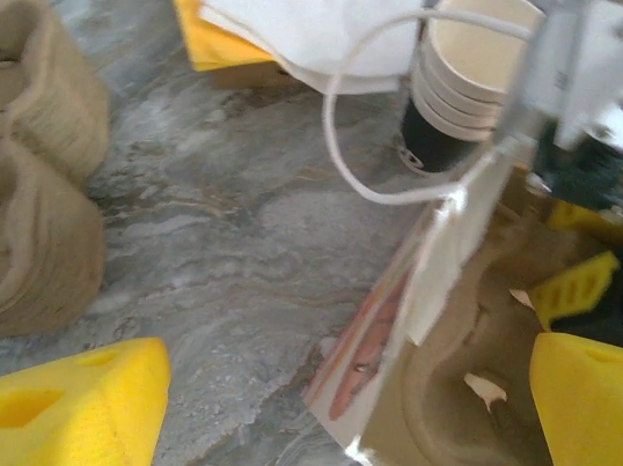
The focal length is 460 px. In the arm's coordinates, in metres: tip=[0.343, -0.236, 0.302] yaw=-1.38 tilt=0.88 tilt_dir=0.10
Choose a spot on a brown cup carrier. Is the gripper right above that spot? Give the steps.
Brown cup carrier: pixel (30, 78)
Spot straight below the gripper: (310, 387)
Offset right in the picture ≈ -0.176 m
Offset up in the picture ≈ 0.168 m
Picture right, in the arm's axes = (cos(yaw), sin(yaw)) = (cos(-1.38), sin(-1.38)) = (0.190, -0.982)
Picture up, in the arm's axes = (-sin(yaw), cos(yaw)) = (0.982, 0.190)
Move = offset right × picture right + offset up × picture up = -0.176 × (0.190, -0.982) + 0.168 × (0.982, 0.190) = (0.132, 0.205) m
Goal = tip + move = (0.343, -0.236) + (0.132, 0.205) = (0.475, -0.031) m
Distance to move = √(0.132² + 0.205²) = 0.244 m
Lined up (within 0.02 m)? 0.244 ≥ 0.02, so no
